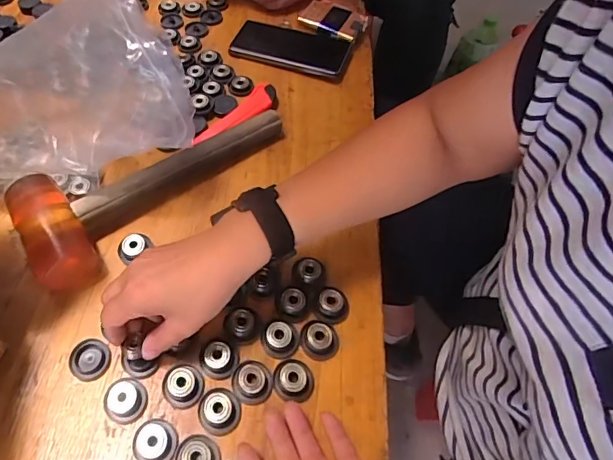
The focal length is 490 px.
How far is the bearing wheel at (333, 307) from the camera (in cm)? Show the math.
Edges: (332, 286), (332, 323)
Real span across the line of sight ≈ 3.3 cm
Apparent span = 323 - 286 = 37 px
Depth = focal length × real span / apparent span = 490 × 3.3 / 37 = 43.7 cm
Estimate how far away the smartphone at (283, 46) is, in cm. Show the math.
Edges: (235, 35), (349, 61)
Real span across the line of sight ≈ 16.1 cm
Apparent span = √((349 - 235)² + (61 - 35)²) = 117 px
Depth = focal length × real span / apparent span = 490 × 16.1 / 117 = 67.4 cm
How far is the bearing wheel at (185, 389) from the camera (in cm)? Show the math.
Edges: (183, 365), (183, 408)
Real span across the line of sight ≈ 3.5 cm
Apparent span = 408 - 365 = 43 px
Depth = focal length × real span / apparent span = 490 × 3.5 / 43 = 39.9 cm
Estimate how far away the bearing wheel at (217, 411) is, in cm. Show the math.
Edges: (219, 388), (219, 435)
Real span across the line of sight ≈ 3.8 cm
Apparent span = 435 - 388 = 47 px
Depth = focal length × real span / apparent span = 490 × 3.8 / 47 = 39.6 cm
